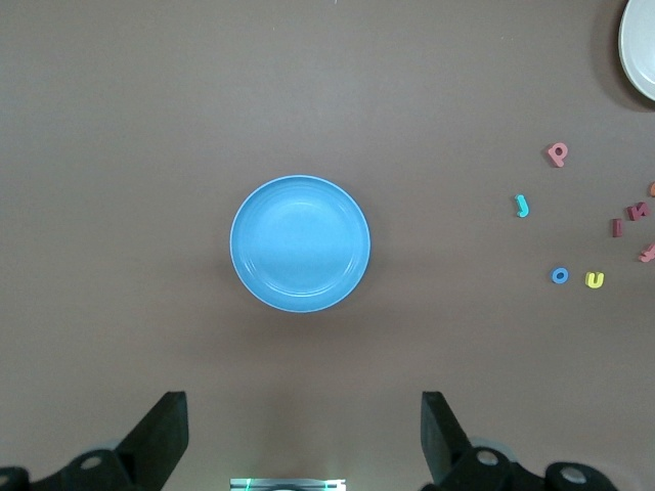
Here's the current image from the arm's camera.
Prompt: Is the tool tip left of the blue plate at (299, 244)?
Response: no

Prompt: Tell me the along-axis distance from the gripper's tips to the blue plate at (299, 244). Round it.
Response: Estimated 0.42 meters.

